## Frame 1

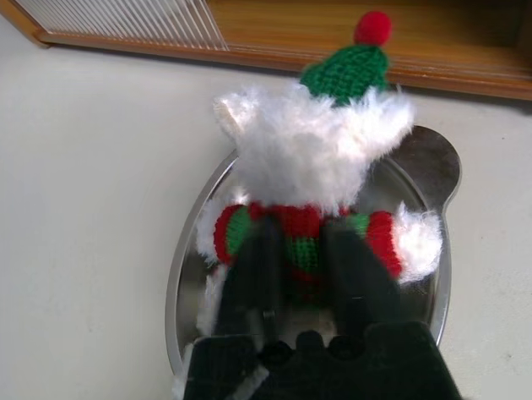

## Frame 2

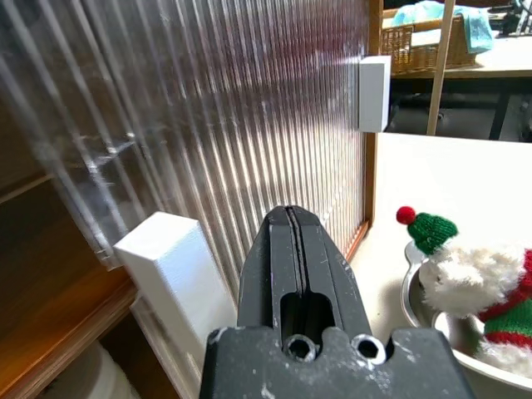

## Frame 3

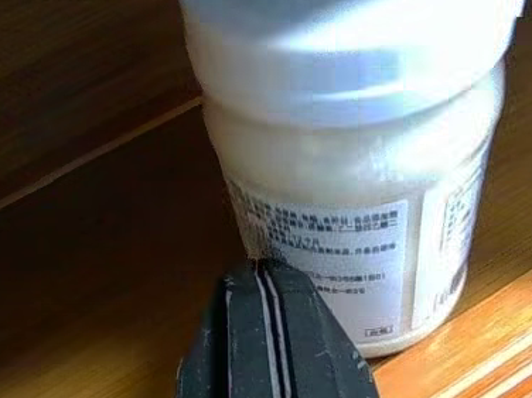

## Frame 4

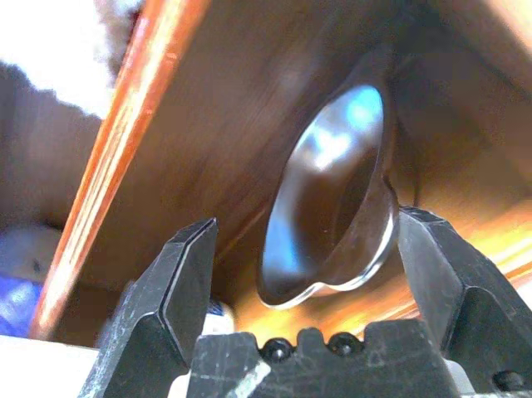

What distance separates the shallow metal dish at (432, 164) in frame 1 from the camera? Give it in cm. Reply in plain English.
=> Roughly 13.6 cm.
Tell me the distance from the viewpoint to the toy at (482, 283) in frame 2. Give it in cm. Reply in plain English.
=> Roughly 19.1 cm from the viewpoint.
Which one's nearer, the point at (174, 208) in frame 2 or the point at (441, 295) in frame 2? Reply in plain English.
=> The point at (174, 208) in frame 2.
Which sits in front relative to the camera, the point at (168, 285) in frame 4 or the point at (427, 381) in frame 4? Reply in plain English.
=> The nearer one is the point at (427, 381) in frame 4.
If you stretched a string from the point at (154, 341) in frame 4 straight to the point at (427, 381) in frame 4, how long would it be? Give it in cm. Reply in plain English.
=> It's about 5.4 cm.
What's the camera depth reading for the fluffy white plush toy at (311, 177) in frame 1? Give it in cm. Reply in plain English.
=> Its depth is about 9.7 cm.
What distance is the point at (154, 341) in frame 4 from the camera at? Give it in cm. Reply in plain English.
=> Around 7.1 cm.
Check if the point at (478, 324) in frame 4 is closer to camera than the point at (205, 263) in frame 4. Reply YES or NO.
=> YES
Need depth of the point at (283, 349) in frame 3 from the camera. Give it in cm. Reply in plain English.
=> Depth: 7.8 cm.
